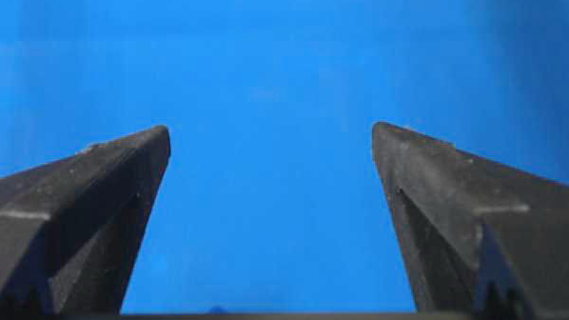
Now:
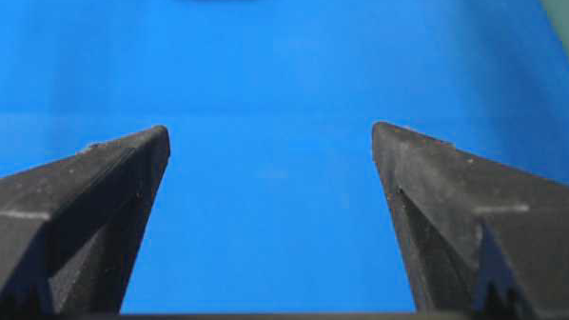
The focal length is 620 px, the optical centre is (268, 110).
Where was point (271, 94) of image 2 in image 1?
[262, 9]
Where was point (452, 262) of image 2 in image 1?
on the gripper
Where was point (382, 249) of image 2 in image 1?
hidden
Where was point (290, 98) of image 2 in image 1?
[282, 12]
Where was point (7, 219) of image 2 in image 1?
on the gripper
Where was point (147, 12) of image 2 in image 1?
out of view
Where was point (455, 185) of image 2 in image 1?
on the gripper
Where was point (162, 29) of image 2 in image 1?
out of view
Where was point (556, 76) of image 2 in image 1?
out of view
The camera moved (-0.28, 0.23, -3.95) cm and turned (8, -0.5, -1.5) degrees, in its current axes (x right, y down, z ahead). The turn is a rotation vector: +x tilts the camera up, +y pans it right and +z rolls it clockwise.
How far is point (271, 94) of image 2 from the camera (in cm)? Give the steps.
In image 1: (262, 9)
Lens distortion: small
Corrected for the turn = (262, 9) rotated by (-8, 0.5, 1.5) degrees = (269, 96)
Disparity in x = 269 − 271 = -2 px, too small to triangulate
Depth ≈ 57.8 cm
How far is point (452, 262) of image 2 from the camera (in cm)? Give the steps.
In image 1: it moves with the camera, so can't triangulate
Depth ≈ 12.2 cm
